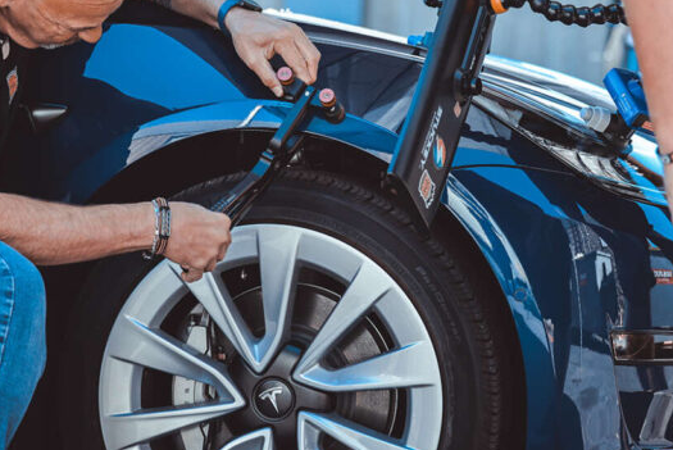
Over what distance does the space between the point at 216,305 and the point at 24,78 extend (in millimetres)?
545

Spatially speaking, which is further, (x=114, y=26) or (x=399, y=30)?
(x=399, y=30)

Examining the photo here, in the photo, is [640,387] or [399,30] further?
[399,30]

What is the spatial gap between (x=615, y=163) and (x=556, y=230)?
0.22 metres

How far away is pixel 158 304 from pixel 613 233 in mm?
828

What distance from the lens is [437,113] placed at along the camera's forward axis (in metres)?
2.06

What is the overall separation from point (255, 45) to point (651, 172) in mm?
783

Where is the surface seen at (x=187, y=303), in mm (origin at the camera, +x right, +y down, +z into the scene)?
(-274, 144, 2402)

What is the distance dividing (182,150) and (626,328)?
0.87 m

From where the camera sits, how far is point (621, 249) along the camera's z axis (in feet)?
7.48

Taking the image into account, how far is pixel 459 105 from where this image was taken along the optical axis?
215 cm

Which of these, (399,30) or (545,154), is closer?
(545,154)

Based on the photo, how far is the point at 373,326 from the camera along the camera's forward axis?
7.70 ft

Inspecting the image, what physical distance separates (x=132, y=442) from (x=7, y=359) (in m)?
0.45

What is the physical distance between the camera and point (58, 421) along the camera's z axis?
95.4 inches

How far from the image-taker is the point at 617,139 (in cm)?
243

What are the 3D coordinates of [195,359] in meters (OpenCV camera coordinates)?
(-0.25, 0.24, 2.33)

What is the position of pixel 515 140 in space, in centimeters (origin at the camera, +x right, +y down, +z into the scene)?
(33, -15, 232)

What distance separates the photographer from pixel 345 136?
2288 mm

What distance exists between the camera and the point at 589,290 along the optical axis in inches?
88.9

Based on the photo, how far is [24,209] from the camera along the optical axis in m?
2.13
